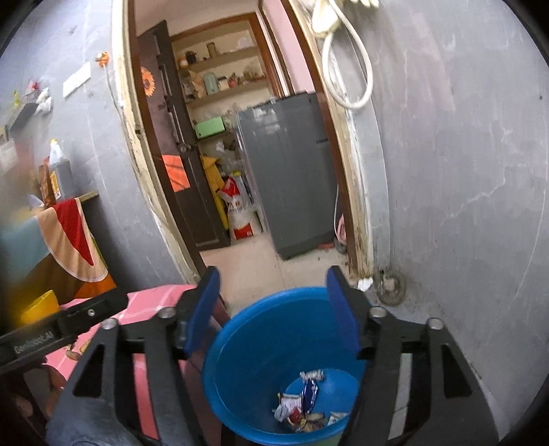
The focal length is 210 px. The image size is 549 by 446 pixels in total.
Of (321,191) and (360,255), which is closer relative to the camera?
(360,255)

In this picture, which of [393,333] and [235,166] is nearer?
[393,333]

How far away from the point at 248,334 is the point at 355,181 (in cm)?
60.8

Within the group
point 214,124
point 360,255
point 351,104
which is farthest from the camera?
point 214,124

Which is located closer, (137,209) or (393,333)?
(393,333)

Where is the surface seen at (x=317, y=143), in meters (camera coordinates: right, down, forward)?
(0.235, -0.379, 1.006)

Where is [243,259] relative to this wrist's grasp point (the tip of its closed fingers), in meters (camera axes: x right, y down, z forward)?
(-0.180, 0.232, 1.213)

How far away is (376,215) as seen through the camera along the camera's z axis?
0.741m

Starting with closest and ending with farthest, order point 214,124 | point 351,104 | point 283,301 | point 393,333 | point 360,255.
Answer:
point 393,333, point 283,301, point 351,104, point 360,255, point 214,124

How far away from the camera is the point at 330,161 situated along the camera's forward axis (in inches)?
41.05

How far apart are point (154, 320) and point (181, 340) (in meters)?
0.016

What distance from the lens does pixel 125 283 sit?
2.345 ft

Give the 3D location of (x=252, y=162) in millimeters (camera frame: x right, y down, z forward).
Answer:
(-88, -267, 983)

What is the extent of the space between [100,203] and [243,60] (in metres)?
1.797

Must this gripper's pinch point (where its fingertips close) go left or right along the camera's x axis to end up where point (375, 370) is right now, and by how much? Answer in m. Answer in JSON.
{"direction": "right", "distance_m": 0.032}

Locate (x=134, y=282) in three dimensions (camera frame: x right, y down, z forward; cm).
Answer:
(-56.9, 26.8, 72.0)

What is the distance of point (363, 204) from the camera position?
0.725m

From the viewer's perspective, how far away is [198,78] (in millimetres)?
1543

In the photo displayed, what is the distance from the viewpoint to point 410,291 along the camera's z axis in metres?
0.673

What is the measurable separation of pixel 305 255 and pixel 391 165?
72.4 cm

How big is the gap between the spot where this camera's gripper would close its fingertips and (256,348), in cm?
29.4

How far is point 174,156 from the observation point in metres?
1.337

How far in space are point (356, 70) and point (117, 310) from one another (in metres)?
0.830

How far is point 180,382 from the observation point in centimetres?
4.8

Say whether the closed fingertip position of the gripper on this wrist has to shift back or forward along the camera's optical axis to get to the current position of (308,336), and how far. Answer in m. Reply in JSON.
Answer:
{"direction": "forward", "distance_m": 0.238}

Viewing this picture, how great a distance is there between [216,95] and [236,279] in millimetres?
1549

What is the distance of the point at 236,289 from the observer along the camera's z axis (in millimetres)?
1078
